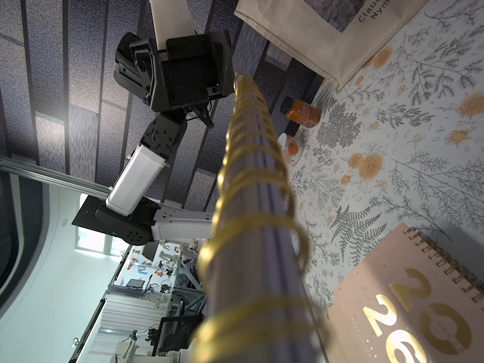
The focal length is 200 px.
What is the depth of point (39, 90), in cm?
60.8
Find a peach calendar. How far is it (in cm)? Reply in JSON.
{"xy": [423, 308], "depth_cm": 19.1}
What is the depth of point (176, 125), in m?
0.34
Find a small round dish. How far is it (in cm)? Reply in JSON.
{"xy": [289, 149], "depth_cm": 59.0}
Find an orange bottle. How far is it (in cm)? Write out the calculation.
Pixel: (301, 112)
Edges: (281, 103), (319, 121)
Size in the image = sqrt((319 - 281)^2 + (121 - 103)^2) = 42 px
Actual size: about 11.5 cm
Depth = focal length * actual size / size in the image = 200 * 11.5 / 42 = 54.8 cm
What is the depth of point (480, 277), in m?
0.20
